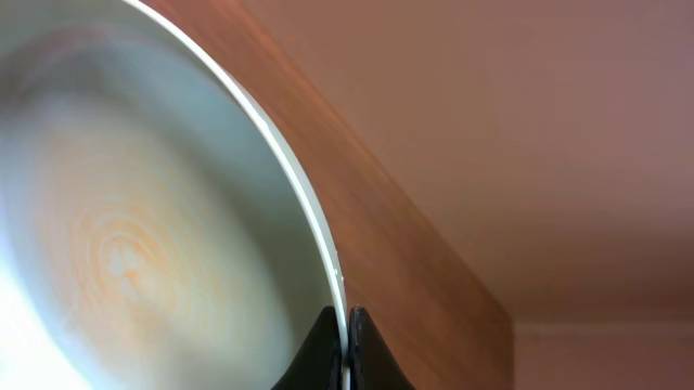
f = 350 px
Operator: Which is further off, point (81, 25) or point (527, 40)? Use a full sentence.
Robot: Between point (81, 25) and point (527, 40), the more distant from the lens is point (527, 40).
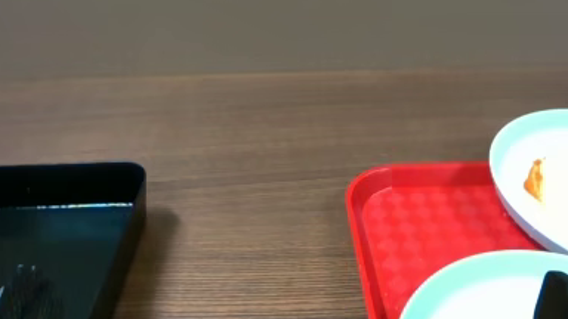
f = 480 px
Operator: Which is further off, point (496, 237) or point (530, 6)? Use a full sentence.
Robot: Between point (496, 237) and point (530, 6), the more distant from the lens is point (530, 6).
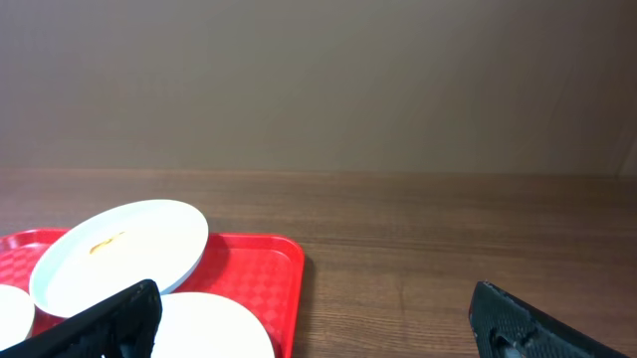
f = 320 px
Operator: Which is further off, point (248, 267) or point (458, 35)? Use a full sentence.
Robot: Between point (248, 267) and point (458, 35), the more distant from the lens is point (458, 35).
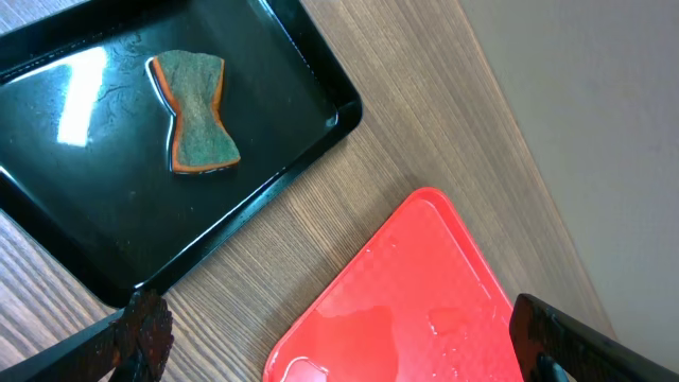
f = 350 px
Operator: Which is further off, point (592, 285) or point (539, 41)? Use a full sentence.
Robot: Between point (592, 285) and point (539, 41), the more distant from the lens is point (592, 285).
